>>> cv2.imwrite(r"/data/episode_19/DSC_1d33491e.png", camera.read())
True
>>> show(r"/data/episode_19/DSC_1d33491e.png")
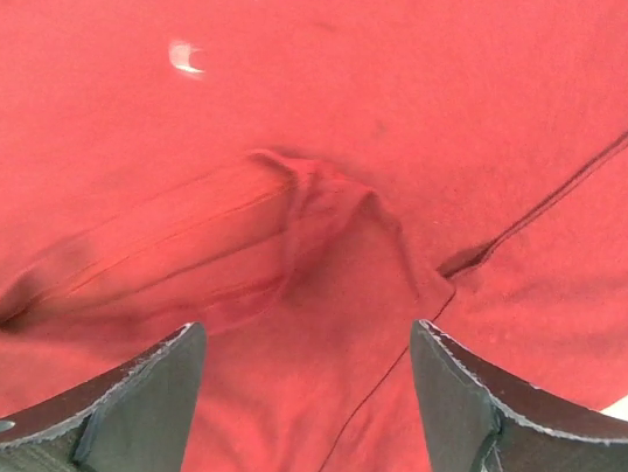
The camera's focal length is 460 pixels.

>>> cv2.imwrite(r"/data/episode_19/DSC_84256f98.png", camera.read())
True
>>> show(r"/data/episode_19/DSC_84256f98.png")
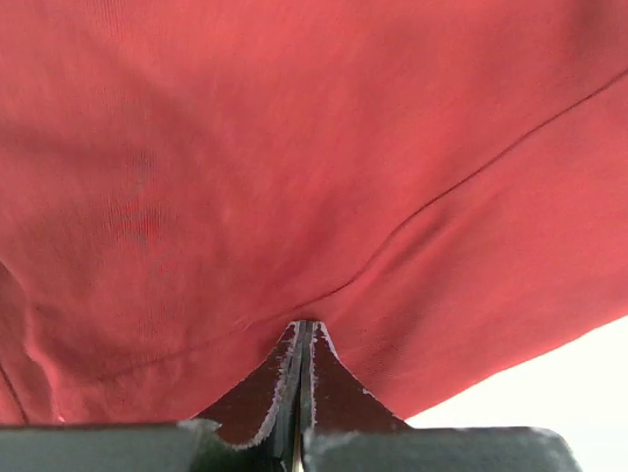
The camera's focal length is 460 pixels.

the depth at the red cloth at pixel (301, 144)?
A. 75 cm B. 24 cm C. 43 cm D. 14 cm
D. 14 cm
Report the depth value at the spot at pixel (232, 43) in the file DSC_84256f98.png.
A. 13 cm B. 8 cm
A. 13 cm
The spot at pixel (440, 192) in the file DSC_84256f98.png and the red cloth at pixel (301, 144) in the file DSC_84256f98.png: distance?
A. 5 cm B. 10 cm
A. 5 cm
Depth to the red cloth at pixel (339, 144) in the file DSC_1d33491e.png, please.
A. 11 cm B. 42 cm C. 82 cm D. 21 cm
D. 21 cm
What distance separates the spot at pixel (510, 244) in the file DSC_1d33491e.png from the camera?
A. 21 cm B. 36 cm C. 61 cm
A. 21 cm
